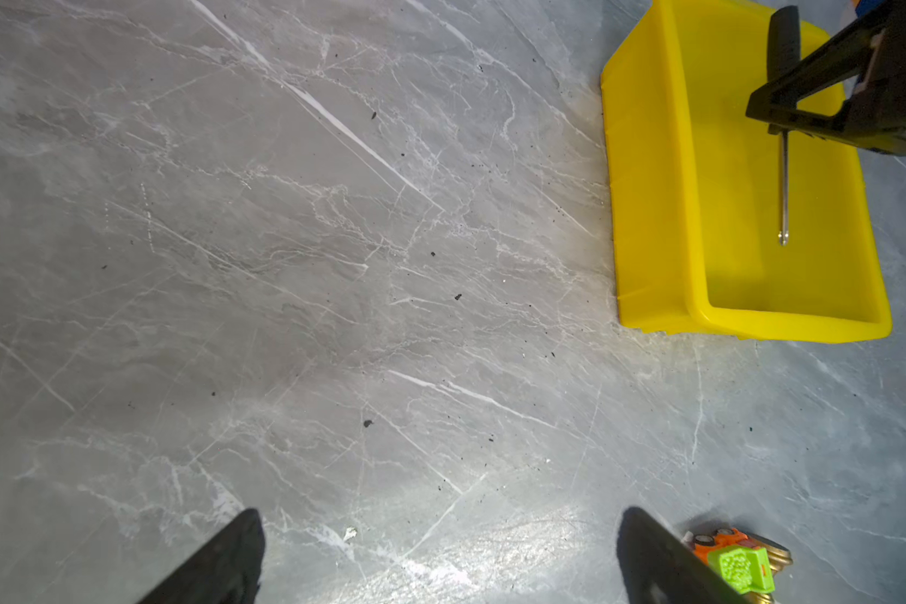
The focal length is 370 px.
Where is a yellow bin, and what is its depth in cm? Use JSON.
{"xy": [680, 194], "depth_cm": 23.9}
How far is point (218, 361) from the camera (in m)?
0.212
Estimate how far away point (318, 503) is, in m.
0.213
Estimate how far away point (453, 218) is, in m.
0.266
